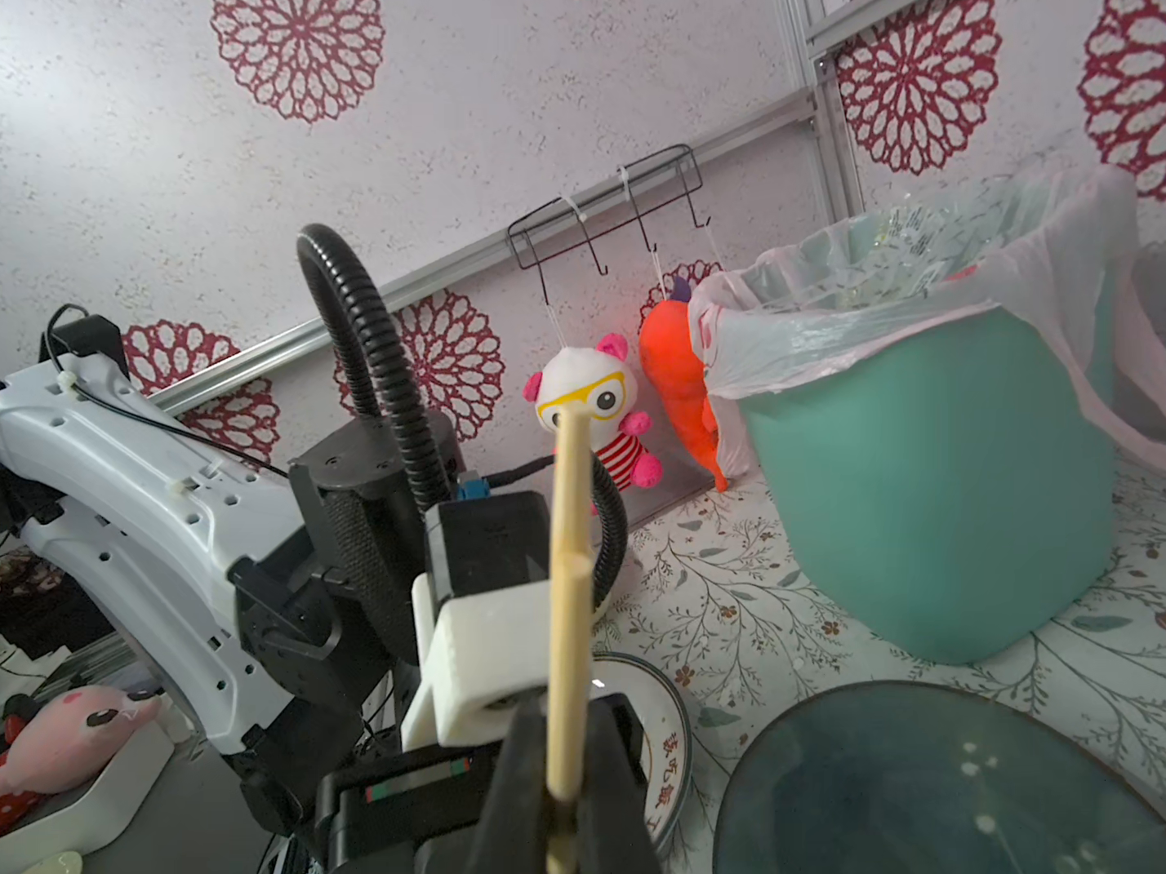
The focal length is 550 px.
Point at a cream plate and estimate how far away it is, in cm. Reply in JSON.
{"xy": [620, 672], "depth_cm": 47.9}
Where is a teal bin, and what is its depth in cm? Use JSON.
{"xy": [936, 462], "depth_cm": 31.6}
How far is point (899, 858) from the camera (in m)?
0.298
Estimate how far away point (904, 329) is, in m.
0.284
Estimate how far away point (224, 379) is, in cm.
62.2
